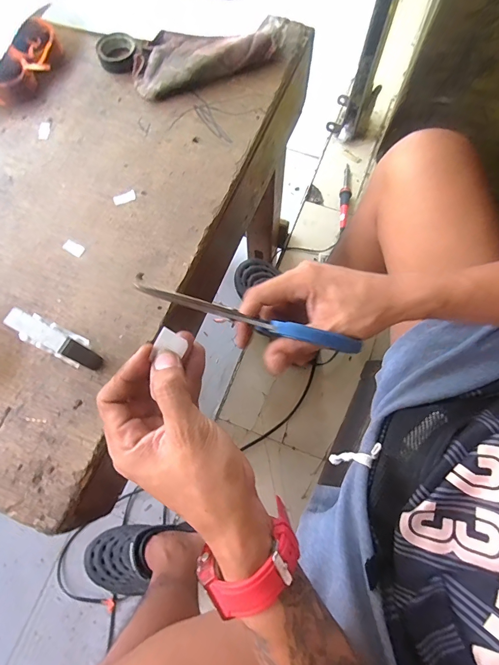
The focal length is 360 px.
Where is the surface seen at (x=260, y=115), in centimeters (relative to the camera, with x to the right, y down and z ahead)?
(1.3, -25.0, 41.5)

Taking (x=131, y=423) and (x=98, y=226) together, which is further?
(x=98, y=226)

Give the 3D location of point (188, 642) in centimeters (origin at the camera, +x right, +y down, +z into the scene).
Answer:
(-4.7, 23.6, 27.4)

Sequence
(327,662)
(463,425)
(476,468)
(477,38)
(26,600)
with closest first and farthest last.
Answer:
(327,662) → (476,468) → (463,425) → (477,38) → (26,600)

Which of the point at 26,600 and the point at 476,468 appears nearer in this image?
the point at 476,468

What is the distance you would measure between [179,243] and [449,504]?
33.8 cm

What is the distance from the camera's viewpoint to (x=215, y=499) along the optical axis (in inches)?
8.51

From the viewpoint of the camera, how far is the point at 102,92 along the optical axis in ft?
1.397

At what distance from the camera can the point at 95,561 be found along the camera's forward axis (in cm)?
66.6

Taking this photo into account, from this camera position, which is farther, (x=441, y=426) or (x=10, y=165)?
(x=10, y=165)

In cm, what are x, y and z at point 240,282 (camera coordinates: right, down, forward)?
(-2.0, -11.7, 83.4)

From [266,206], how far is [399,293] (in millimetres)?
497

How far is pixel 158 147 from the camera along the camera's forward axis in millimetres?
402

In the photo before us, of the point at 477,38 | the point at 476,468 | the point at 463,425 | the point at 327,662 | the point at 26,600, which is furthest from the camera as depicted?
the point at 26,600

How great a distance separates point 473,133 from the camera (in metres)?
0.476

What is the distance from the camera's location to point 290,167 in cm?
116.6

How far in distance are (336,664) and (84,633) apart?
0.849m

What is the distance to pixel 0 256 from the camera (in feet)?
1.183

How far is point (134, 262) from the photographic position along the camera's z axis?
13.91 inches

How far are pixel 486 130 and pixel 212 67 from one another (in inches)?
14.09

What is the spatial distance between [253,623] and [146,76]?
537 millimetres

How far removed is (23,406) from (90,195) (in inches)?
8.82

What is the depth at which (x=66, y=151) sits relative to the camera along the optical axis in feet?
1.321
